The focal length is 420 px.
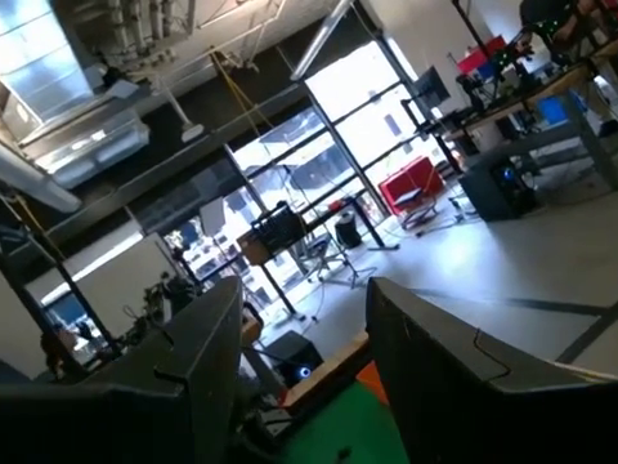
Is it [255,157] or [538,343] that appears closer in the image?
[538,343]

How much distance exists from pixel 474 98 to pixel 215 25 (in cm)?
235.7

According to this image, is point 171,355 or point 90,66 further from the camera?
point 90,66

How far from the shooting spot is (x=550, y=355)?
197.6cm

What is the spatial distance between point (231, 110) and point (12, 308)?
2.887m

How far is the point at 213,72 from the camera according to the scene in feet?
14.997

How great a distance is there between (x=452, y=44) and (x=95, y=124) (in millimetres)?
3413

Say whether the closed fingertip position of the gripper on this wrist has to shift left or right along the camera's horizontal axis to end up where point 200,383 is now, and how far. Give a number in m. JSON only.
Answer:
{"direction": "left", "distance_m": 0.019}

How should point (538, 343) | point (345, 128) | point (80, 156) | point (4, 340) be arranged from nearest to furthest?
1. point (538, 343)
2. point (4, 340)
3. point (80, 156)
4. point (345, 128)

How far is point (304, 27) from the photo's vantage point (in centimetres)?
479.5

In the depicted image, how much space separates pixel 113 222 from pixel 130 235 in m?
0.218

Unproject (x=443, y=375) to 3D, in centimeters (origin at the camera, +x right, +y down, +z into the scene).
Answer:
(2.2, 2.4, 7.1)

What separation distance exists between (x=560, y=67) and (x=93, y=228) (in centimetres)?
438.3

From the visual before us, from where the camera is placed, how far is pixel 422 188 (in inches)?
196.28

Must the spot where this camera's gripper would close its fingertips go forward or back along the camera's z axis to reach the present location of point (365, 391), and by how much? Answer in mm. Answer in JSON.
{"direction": "forward", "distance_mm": 708}

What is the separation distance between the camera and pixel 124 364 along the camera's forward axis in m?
0.062

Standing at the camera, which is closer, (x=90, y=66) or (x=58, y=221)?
(x=90, y=66)

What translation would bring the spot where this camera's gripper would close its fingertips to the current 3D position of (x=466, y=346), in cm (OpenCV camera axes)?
(2.4, 0.1, -3.8)

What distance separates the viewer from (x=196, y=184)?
14.609ft

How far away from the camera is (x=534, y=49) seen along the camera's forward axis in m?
3.419

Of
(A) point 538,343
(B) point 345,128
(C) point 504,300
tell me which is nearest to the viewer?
(A) point 538,343

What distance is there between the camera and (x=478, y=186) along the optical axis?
12.403 feet

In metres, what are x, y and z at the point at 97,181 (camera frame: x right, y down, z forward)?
(-2.219, -0.533, 4.218)

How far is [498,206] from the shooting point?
3.700 m

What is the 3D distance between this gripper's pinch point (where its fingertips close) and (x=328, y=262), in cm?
465.9

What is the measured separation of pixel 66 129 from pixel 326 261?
2869 millimetres

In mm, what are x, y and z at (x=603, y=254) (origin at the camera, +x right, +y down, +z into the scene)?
(1648, 126, 2482)
